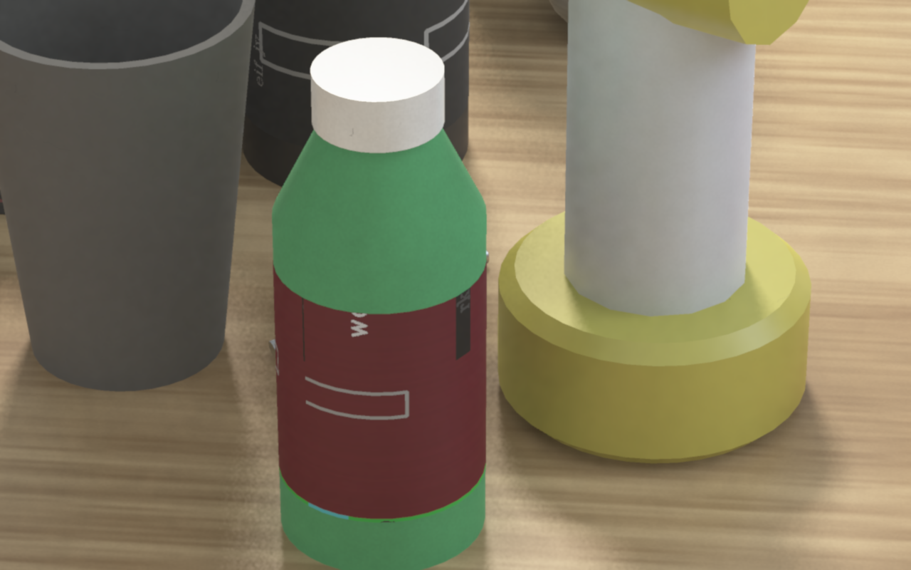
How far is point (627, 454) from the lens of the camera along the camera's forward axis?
0.94 meters

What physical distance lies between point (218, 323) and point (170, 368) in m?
0.02

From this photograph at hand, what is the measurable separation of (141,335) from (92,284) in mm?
20

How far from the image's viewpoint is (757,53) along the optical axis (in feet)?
3.70

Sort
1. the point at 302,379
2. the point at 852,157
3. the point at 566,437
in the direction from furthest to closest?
the point at 852,157 > the point at 566,437 > the point at 302,379

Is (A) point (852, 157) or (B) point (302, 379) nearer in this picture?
(B) point (302, 379)

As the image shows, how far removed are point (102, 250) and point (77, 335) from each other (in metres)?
0.03

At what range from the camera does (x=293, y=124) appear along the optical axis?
3.443 ft

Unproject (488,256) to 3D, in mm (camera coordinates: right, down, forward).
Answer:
(9, -8, 1025)

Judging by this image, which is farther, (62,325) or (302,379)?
(62,325)

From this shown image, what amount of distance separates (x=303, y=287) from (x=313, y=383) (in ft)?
0.08

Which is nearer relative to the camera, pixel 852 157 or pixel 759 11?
pixel 759 11

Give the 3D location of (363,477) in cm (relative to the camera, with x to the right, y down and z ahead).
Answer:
(-2.1, 4.5, 89.5)

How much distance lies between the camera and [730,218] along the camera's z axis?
935mm

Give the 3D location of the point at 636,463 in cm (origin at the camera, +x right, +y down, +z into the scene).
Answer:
(4.4, 4.4, 94.9)

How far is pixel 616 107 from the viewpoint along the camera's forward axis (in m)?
0.91

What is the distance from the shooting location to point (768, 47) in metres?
1.13

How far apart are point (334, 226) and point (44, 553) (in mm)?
116

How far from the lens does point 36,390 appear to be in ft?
3.21

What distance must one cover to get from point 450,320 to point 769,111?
0.801 feet

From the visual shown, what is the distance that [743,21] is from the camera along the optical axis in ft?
2.90

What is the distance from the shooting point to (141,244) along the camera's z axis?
3.112 ft

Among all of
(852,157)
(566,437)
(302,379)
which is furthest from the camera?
(852,157)
